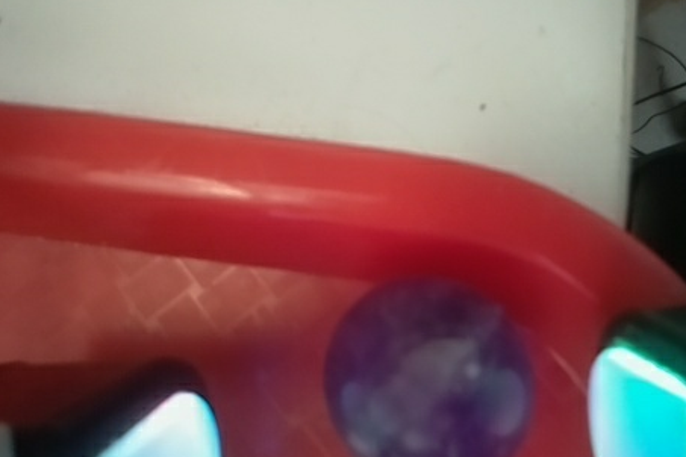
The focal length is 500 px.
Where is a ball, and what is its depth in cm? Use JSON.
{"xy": [429, 386], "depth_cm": 5.7}
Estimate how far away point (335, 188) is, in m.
0.066
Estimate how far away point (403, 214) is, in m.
0.065
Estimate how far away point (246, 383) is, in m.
0.077
